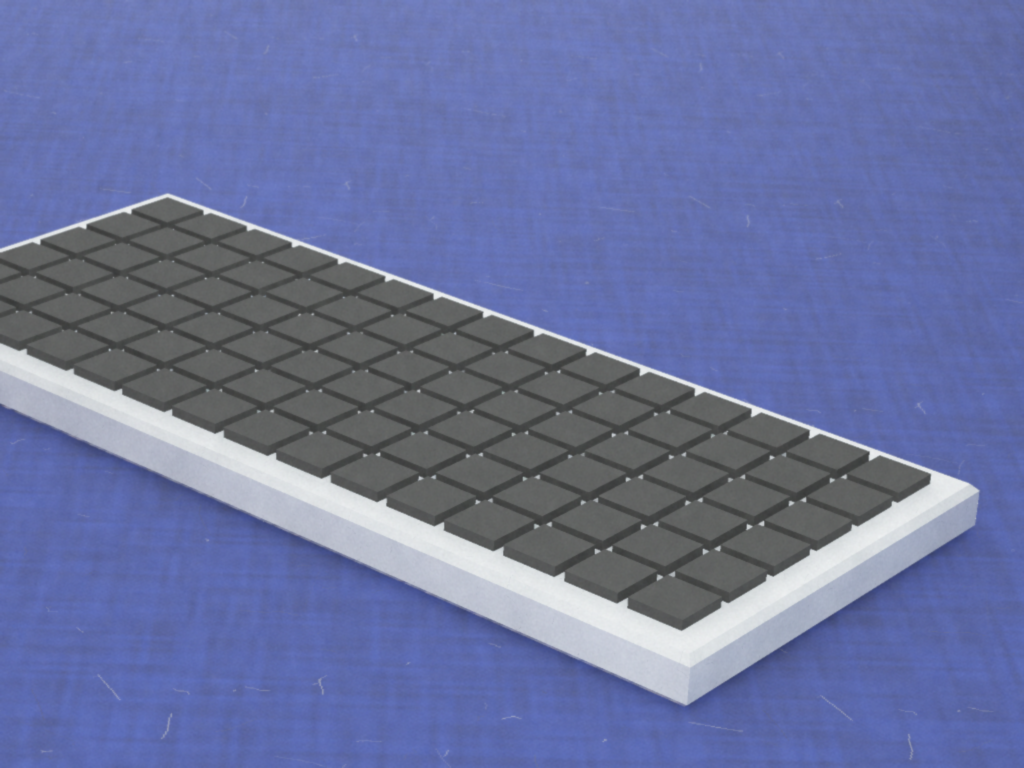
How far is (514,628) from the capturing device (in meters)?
0.689

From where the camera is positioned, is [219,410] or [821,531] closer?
[821,531]

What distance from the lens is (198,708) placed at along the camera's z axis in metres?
0.651

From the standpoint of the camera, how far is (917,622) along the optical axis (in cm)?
70.7

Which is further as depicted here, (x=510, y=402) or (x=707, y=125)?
(x=707, y=125)

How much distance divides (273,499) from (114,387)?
0.069m

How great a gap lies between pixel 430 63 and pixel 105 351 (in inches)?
13.27

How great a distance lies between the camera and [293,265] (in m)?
0.856

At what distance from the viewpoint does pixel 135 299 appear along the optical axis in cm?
82.6

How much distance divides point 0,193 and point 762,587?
1.191 feet

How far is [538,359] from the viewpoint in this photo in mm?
801

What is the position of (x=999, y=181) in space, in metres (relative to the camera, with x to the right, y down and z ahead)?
(0.172, -0.072, 1.010)

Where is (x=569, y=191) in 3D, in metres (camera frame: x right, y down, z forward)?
(0.020, -0.066, 0.978)

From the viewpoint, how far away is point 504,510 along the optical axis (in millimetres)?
714

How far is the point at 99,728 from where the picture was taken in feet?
2.102

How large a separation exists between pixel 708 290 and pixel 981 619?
217 millimetres

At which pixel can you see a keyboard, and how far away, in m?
[458, 444], 0.750 m

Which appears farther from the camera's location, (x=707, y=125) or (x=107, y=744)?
(x=707, y=125)
